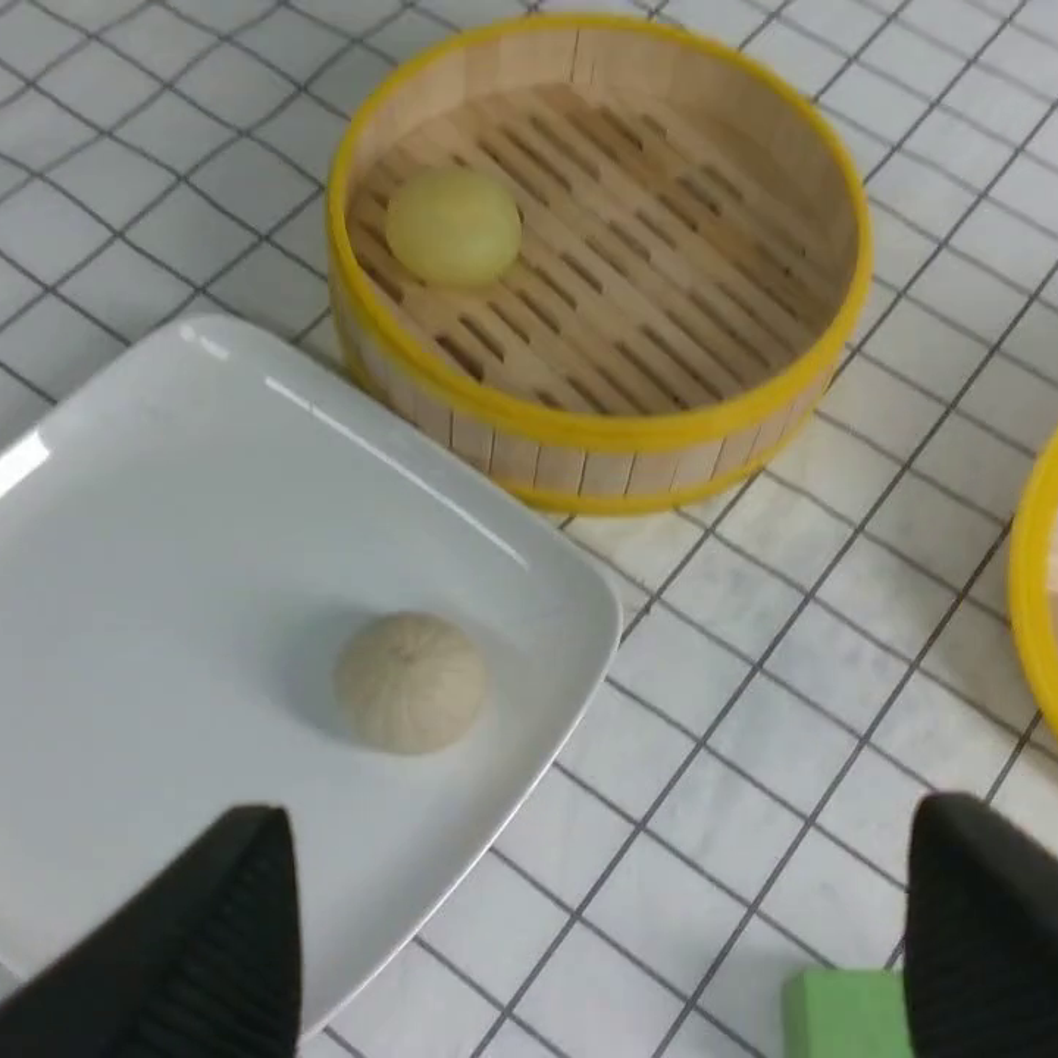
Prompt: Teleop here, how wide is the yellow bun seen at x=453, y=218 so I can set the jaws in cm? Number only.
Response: 6

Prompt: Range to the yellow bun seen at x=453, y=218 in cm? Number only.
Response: 54

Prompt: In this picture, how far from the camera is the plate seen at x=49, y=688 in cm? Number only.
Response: 49

